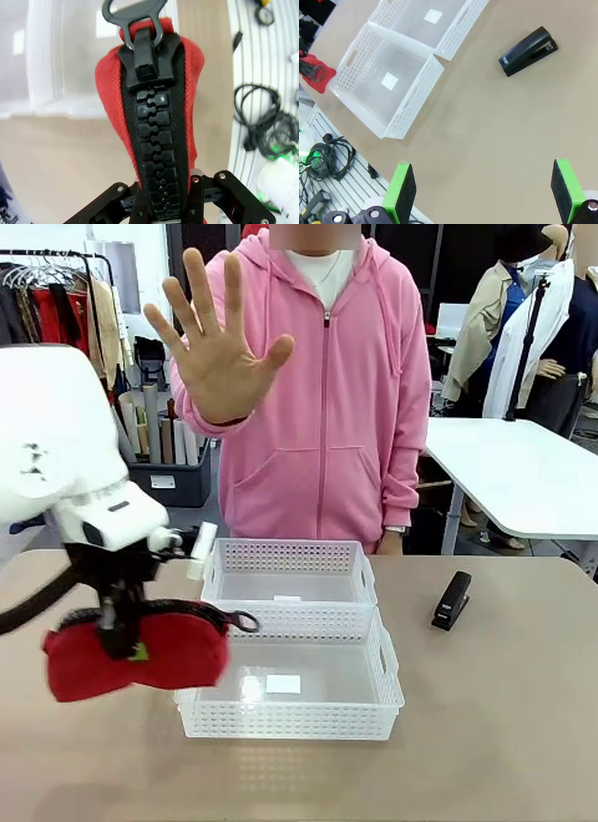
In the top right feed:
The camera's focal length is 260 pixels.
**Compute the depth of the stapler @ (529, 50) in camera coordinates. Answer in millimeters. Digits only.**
481

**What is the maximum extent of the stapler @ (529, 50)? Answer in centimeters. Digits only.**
11.0

